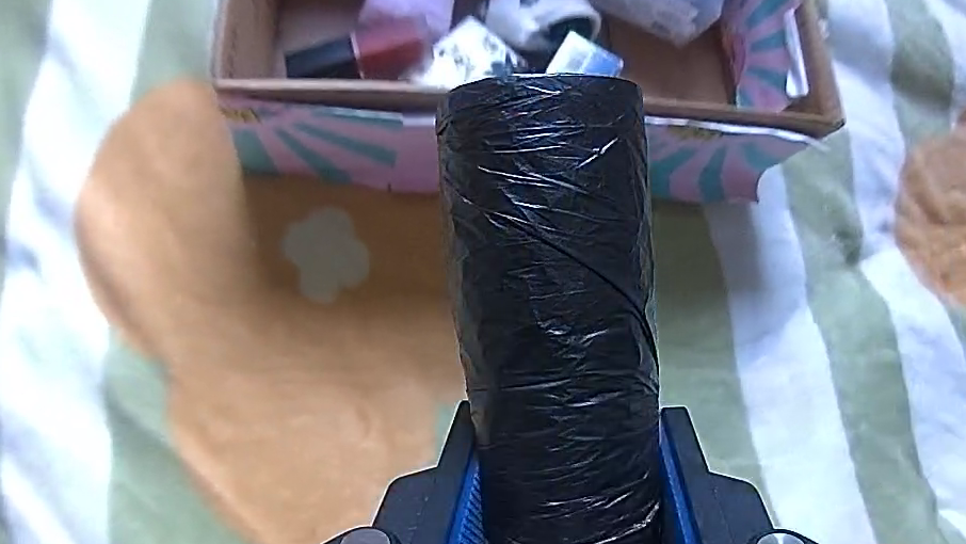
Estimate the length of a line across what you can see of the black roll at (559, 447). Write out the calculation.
Real size ≈ 2.9 cm
Edges: (478, 454), (657, 439)
Size in the image = √((657 - 478)² + (454 - 439)²) = 180 px
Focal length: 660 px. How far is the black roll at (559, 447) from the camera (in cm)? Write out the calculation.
Distance = focal length × real size / size in the image = 660 × 2.9 / 180 = 10.6 cm
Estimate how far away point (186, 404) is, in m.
0.267
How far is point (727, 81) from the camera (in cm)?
43.5
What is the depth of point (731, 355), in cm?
38.5
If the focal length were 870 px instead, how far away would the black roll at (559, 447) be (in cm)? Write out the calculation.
Distance = focal length × real size / size in the image = 870 × 2.9 / 180 = 14.0 cm
